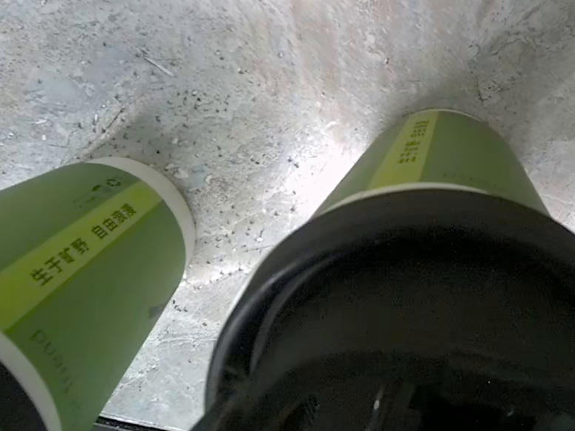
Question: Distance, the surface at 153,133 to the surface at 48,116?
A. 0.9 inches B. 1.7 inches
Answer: B

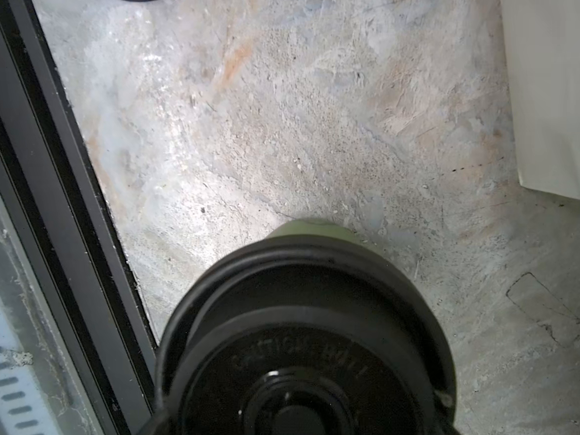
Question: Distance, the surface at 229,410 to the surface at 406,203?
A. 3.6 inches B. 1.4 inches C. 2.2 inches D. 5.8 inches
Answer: D

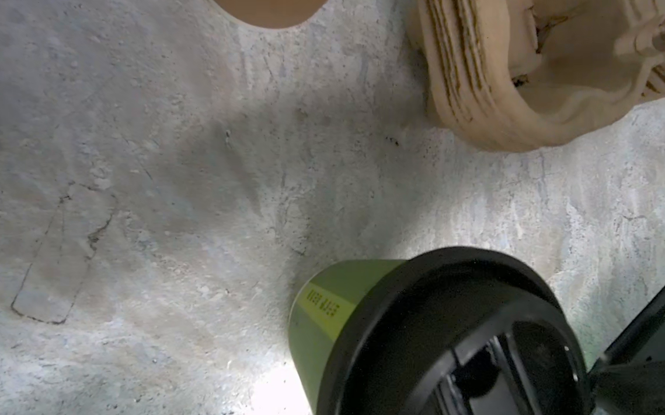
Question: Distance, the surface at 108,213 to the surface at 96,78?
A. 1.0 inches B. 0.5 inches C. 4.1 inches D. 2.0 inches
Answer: D

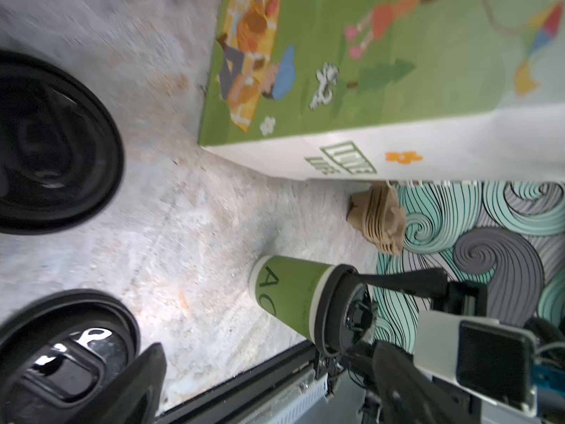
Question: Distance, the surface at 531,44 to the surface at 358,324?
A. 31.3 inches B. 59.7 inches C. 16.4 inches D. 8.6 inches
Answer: D

